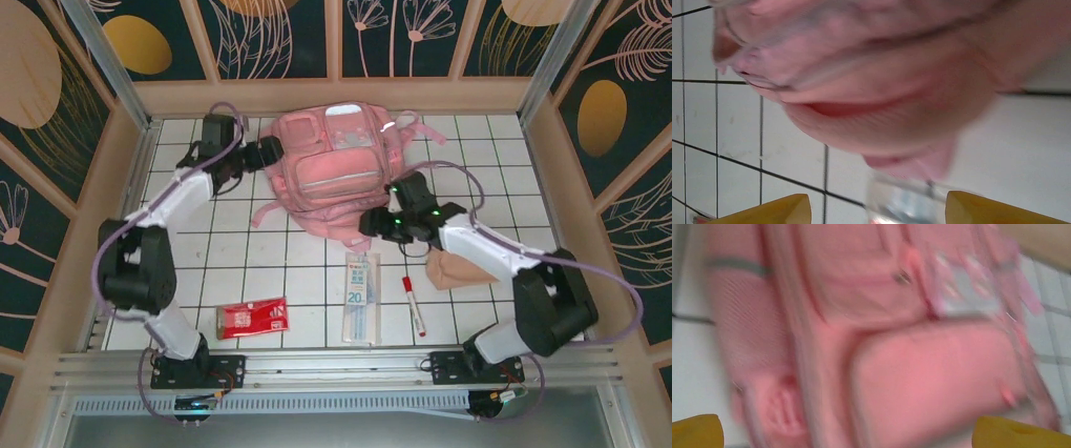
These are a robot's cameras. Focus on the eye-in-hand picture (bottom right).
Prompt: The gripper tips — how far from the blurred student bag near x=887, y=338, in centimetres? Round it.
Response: Approximately 14cm.

